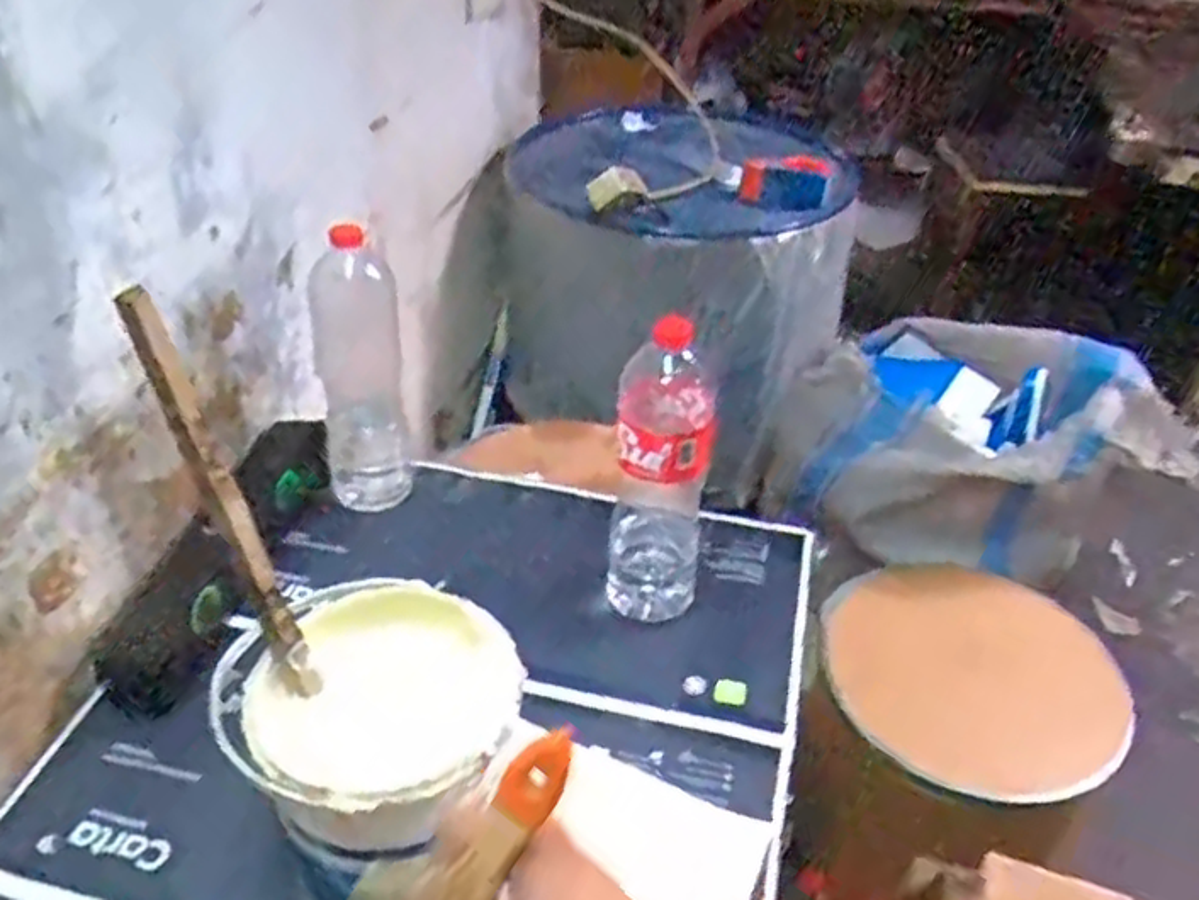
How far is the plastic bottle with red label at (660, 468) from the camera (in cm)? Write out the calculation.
Edge pixels: (670, 313), (652, 624)
Physical span ≈ 29.7 cm
Span in the image = √((670 − 652)² + (624 − 313)²) = 312 px
Focal length ≈ 1000 px
Distance = focal length × physical span ÷ span in the image = 1000 × 29.7 ÷ 312 = 95.2 cm
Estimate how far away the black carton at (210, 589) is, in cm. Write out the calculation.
Edge pixels: (324, 423), (110, 697)
Physical span ≈ 35.8 cm
Span in the image = √((324 − 110)² + (697 − 423)²) = 348 px
Distance = focal length × physical span ÷ span in the image = 1000 × 35.8 ÷ 348 = 102.9 cm
